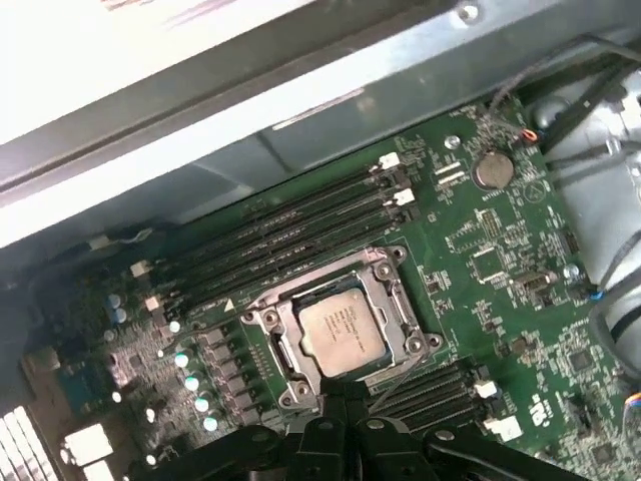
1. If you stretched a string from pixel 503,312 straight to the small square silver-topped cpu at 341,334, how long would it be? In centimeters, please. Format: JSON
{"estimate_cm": 10}
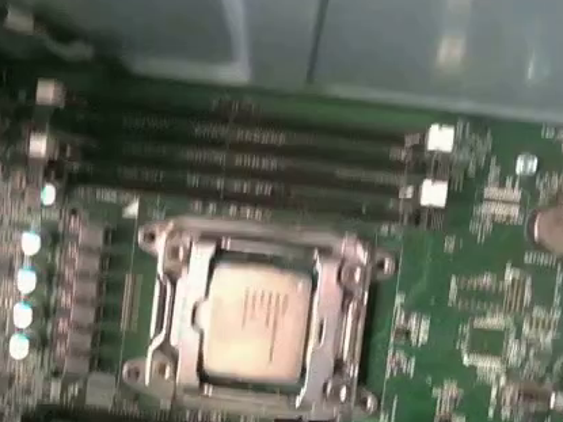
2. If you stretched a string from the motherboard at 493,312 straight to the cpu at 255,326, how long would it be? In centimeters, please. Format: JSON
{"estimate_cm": 10}
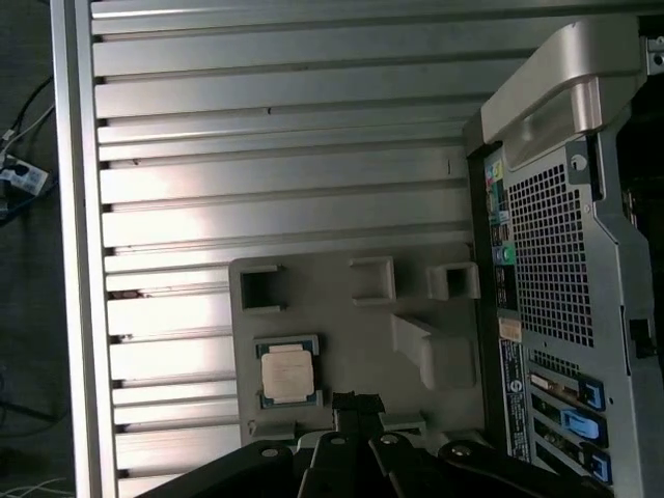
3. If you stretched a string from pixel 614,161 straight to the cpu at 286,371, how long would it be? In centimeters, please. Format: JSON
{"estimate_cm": 27}
